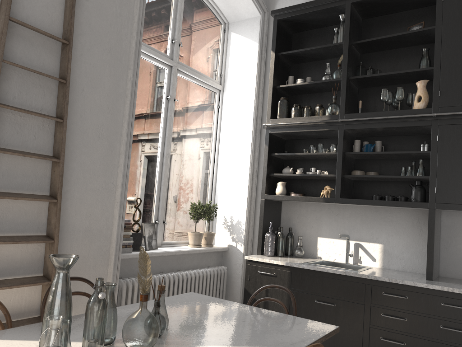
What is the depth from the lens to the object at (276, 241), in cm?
431.6
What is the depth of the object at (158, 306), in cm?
189.7
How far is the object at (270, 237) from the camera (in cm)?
413.3
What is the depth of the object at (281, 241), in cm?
419.2
